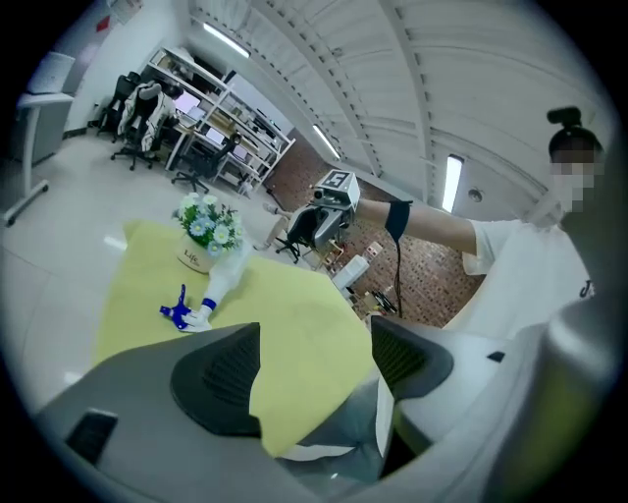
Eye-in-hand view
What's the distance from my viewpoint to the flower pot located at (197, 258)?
Estimated at 0.30 m.
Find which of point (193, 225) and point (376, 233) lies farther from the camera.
Looks like point (376, 233).
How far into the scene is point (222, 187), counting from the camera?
It's 2.72 m away.
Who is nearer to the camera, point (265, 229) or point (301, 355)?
Point (301, 355) sits closer.
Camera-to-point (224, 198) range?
That's 2.43 m.
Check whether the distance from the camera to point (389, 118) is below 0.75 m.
no
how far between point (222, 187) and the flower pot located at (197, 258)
Somewhere around 3.26 m.
